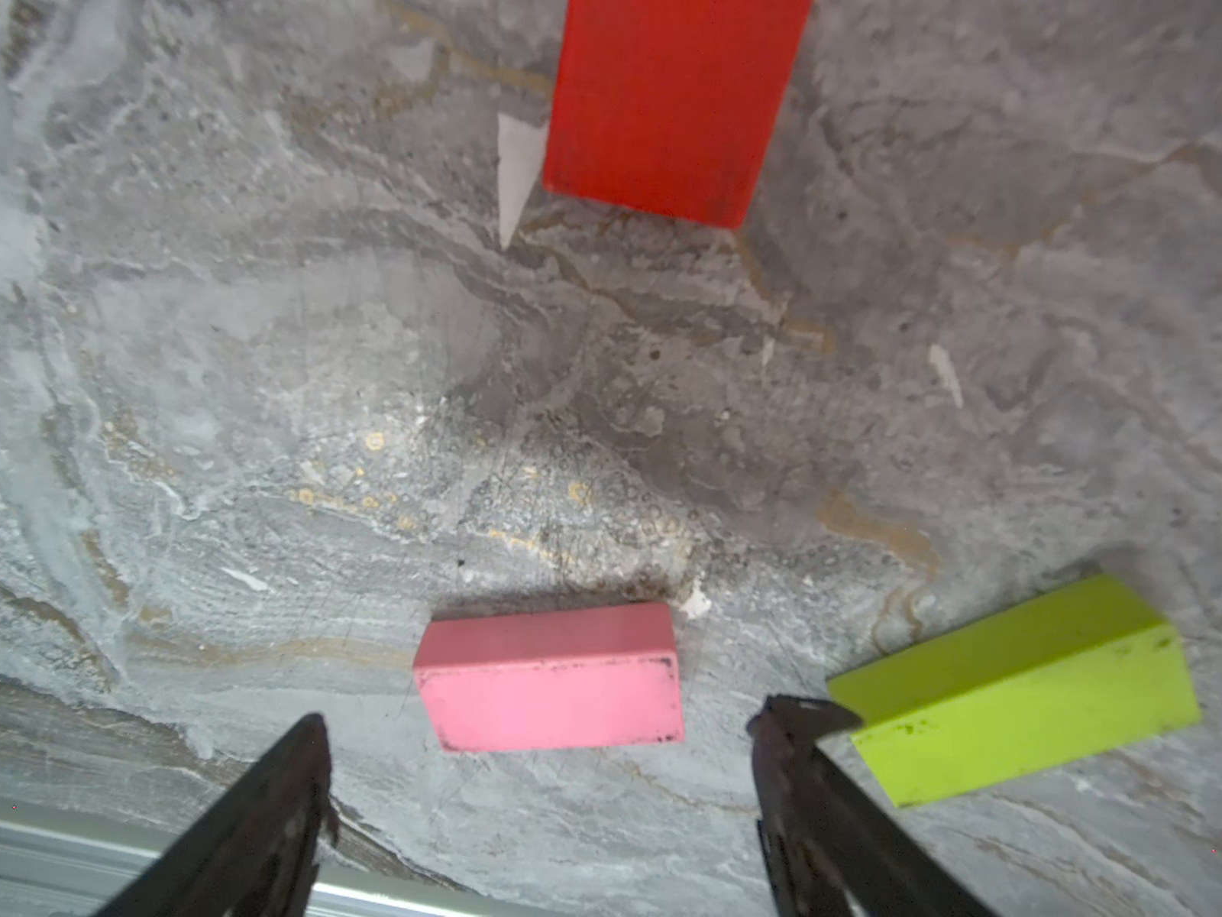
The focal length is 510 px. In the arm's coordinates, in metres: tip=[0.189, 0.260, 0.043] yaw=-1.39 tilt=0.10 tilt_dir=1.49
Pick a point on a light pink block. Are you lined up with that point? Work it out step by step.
Light pink block: pixel (557, 679)
Where the gripper would land: (557, 668)
Gap right in the image ≈ 0.000 m
Gap up in the image ≈ -0.002 m
Image right, in the arm's axes = (cos(yaw), sin(yaw)) = (cos(-1.39), sin(-1.39)) = (0.180, -0.984)
Image up, in the arm's axes = (-sin(yaw), cos(yaw)) = (0.984, 0.180)
Move = gap right × image right + gap up × image up = 0.000 × (0.180, -0.984) + (-0.002) × (0.984, 0.180) = (-0.002, 0.000) m
Goal = tip + move = (0.189, 0.260) + (-0.002, 0.000) = (0.187, 0.260) m
Distance to move = √((-0.002)² + 0.000²) = 0.002 m
Lined up (within 0.02 m)? 0.002 < 0.02, so yes
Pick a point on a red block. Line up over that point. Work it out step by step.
Red block: pixel (674, 71)
Where the gripper would land: (557, 668)
Gap right in the image ≈ 0.014 m
Gap up in the image ≈ 0.100 m
Image right, in the arm's axes = (cos(yaw), sin(yaw)) = (cos(-1.39), sin(-1.39)) = (0.180, -0.984)
Image up, in the arm's axes = (-sin(yaw), cos(yaw)) = (0.984, 0.180)
Move = gap right × image right + gap up × image up = 0.014 × (0.180, -0.984) + 0.100 × (0.984, 0.180) = (0.101, 0.004) m
Goal = tip + move = (0.189, 0.260) + (0.101, 0.004) = (0.290, 0.264) m
Distance to move = √(0.101² + 0.004²) = 0.101 m
Lined up to begin with (within 0.02 m)? 0.101 ≥ 0.02, so no
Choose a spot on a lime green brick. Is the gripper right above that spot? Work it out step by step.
Lime green brick: pixel (1061, 679)
Where the gripper would land: (557, 668)
Gap right in the image ≈ 0.099 m
Gap up in the image ≈ 0.007 m, after correcting for the viewing angle (in raw pixels, the point is below the landing spot)
Image right, in the arm's axes = (cos(yaw), sin(yaw)) = (cos(-1.39), sin(-1.39)) = (0.180, -0.984)
Image up, in the arm's axes = (-sin(yaw), cos(yaw)) = (0.984, 0.180)
Move = gap right × image right + gap up × image up = 0.099 × (0.180, -0.984) + 0.007 × (0.984, 0.180) = (0.025, -0.096) m
Goal = tip + move = (0.189, 0.260) + (0.025, -0.096) = (0.214, 0.164) m
Distance to move = √(0.025² + (-0.096)²) = 0.099 m
Lined up (within 0.02 m)? 0.099 ≥ 0.02, so no
